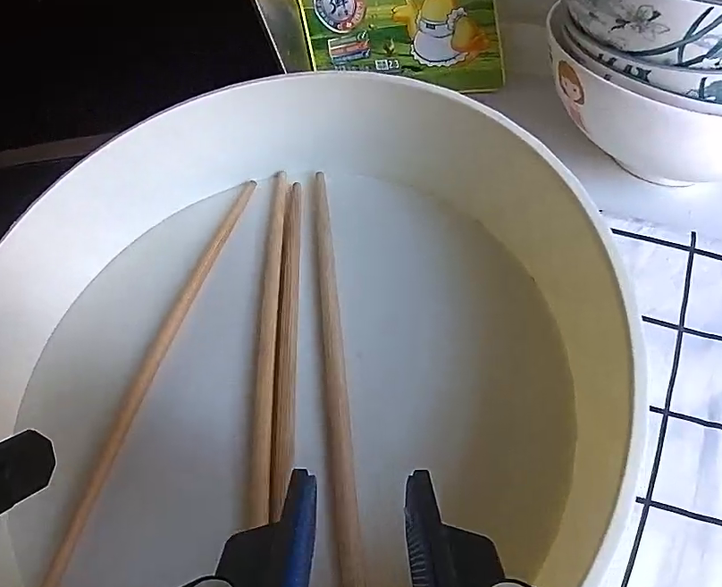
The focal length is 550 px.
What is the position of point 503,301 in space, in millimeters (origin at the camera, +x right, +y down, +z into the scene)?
(57, 3, 215)

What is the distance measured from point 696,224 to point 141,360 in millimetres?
284

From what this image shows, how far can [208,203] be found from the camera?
28.8 cm

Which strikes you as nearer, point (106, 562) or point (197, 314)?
point (106, 562)

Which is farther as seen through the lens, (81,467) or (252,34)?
(252,34)

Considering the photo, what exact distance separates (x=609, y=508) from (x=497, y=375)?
8.8cm

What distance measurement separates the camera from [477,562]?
3.28 inches

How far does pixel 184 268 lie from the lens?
265mm

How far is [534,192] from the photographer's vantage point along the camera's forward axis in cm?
19.2

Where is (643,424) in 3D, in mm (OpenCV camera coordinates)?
(71, 31, 121)

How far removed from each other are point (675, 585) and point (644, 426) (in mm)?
93

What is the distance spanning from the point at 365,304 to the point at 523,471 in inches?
3.67

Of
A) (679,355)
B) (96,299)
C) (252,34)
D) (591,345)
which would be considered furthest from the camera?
(252,34)

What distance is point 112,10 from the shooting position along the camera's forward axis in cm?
29.8

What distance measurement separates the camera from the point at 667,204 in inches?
10.14

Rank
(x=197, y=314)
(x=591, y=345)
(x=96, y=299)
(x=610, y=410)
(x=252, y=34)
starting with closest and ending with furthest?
1. (x=610, y=410)
2. (x=591, y=345)
3. (x=197, y=314)
4. (x=96, y=299)
5. (x=252, y=34)

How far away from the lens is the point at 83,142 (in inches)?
16.40

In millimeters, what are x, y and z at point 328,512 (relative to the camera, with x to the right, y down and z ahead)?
(-11, 76, 181)

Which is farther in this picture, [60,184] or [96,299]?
[96,299]

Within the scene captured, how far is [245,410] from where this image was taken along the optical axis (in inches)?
8.37

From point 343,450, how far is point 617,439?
0.10 metres

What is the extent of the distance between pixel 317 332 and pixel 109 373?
0.10 metres

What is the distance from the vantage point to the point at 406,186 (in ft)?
0.85
